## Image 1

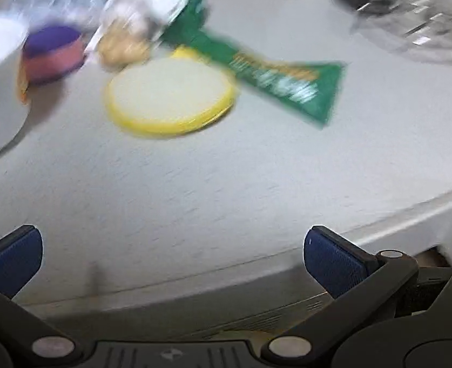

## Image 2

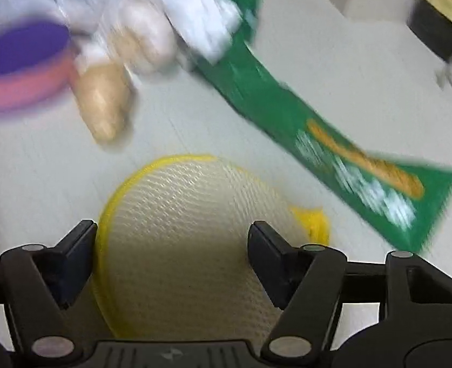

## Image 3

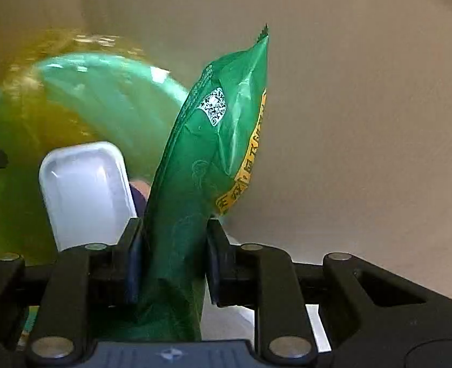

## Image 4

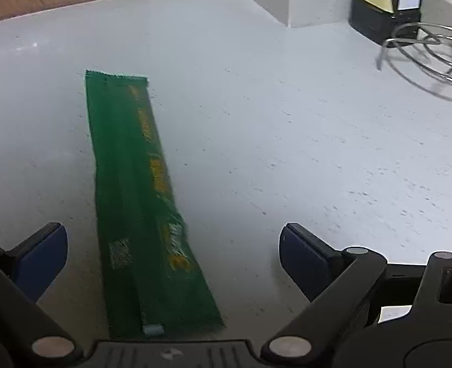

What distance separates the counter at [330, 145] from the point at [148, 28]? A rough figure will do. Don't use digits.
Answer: Eleven inches
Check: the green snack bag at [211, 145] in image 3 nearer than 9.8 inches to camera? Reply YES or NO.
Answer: YES
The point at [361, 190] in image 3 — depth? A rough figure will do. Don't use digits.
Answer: Thirteen inches
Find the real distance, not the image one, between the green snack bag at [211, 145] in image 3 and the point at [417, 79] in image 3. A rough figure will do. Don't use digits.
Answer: Six inches
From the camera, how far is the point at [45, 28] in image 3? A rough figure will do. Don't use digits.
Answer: Seventeen inches
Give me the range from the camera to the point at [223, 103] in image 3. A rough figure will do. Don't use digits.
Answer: Five inches
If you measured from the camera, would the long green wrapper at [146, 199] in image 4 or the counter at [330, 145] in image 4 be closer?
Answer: The long green wrapper
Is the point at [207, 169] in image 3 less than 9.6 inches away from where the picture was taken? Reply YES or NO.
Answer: YES
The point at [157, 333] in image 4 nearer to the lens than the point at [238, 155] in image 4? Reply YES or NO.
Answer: YES
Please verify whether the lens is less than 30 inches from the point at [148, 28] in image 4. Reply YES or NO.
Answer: YES
